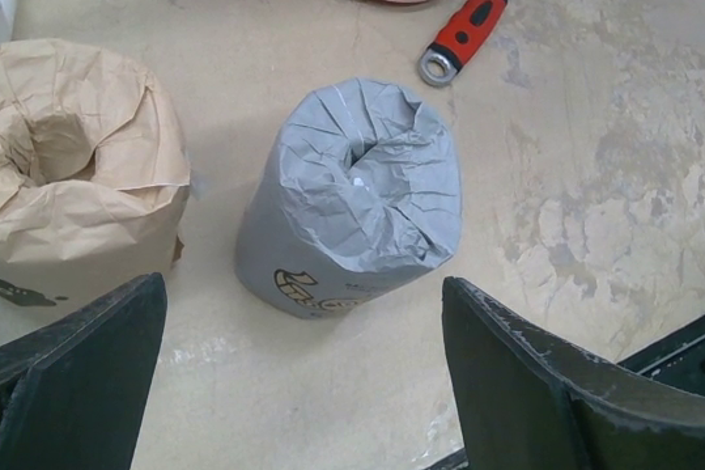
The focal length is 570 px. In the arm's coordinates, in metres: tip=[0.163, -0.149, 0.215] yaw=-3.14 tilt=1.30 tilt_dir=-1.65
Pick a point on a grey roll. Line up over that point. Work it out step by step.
Grey roll: pixel (352, 223)
Going straight down, the gripper lands at: (212, 384)
Gap right in the image ≈ 0.045 m
Gap up in the image ≈ 0.058 m
Image right, in the arm's axes = (cos(yaw), sin(yaw)) = (cos(-3.14), sin(-3.14)) = (-1.000, -0.002)
Image up, in the arm's axes = (-sin(yaw), cos(yaw)) = (0.002, -1.000)
Move = gap right · image right + gap up · image up = 0.045 · (-1.000, -0.002) + 0.058 · (0.002, -1.000) = (-0.045, -0.058) m
Goal = tip + move = (0.163, -0.149) + (-0.045, -0.058) = (0.118, -0.207) m
Distance to move = √((-0.045)² + (-0.058)²) = 0.073 m
Lined up before moving (within 0.02 m)? 0.073 ≥ 0.02, so no
